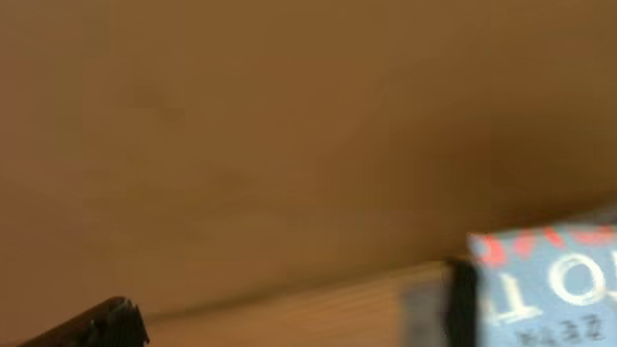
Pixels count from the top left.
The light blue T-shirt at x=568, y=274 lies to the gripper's right.
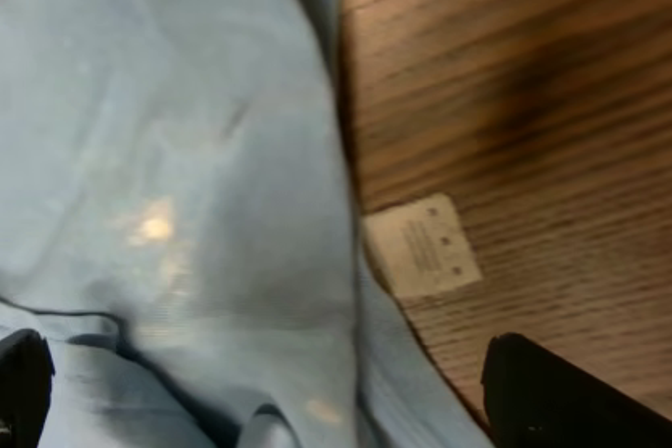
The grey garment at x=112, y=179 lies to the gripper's left.
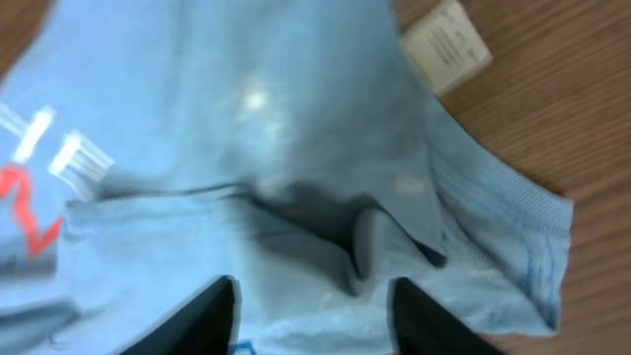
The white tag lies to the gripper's right.
